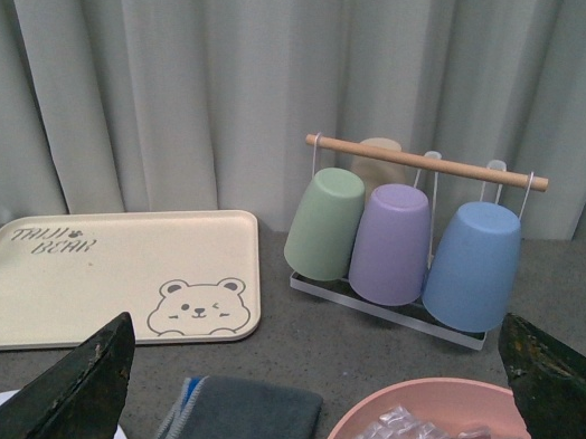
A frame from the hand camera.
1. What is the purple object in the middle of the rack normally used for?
It is a cup, normally used for drinking.
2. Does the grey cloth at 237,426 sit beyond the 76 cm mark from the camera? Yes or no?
No
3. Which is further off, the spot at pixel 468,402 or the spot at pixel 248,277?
The spot at pixel 248,277
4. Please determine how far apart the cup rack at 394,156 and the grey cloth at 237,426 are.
~31.4 cm
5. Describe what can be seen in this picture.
Colourful cups rest upside down on a rack with a wooden bar, beside a cream tray with a bear drawing, a folded dark cloth and a pink dish holding something clear, all on a grey surface in front of a grey curtain, with black gripper fingers at the lower edges.
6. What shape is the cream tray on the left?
It is a rectangle with rounded corners.
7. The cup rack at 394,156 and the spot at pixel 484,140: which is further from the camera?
The spot at pixel 484,140
